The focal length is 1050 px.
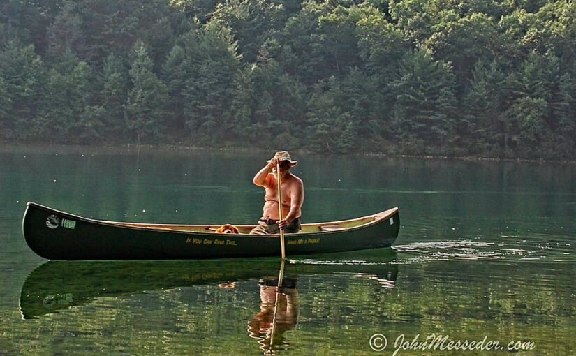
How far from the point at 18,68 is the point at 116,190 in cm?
4642

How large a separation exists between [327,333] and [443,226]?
1435cm

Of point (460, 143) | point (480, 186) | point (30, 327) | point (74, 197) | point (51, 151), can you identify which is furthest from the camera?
point (460, 143)

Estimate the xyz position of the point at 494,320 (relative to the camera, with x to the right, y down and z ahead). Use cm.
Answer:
(289, 199, 1469)

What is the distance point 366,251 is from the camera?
21.7 m

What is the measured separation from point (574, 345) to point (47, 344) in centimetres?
651

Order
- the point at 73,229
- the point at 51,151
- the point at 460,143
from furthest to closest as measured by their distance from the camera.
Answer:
1. the point at 460,143
2. the point at 51,151
3. the point at 73,229

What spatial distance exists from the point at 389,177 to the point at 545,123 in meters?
31.6

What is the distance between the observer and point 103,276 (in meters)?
17.3

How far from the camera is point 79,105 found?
79.2 metres

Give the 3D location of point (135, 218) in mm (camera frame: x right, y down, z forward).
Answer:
(-3961, 1045, 27297)

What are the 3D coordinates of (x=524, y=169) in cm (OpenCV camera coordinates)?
(1427, -53, 6322)

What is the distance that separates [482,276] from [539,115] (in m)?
58.6

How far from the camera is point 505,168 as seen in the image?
63.3 meters

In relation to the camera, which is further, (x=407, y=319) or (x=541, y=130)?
(x=541, y=130)

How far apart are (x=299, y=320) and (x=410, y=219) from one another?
15.1 metres

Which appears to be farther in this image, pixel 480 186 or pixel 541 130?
pixel 541 130

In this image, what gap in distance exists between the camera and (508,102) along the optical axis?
78.2 metres

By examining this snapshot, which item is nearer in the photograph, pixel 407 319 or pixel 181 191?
pixel 407 319

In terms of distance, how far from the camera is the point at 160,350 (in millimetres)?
12266

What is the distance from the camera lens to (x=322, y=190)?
1547 inches

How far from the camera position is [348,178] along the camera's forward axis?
47688 mm

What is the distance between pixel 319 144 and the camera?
7906 centimetres
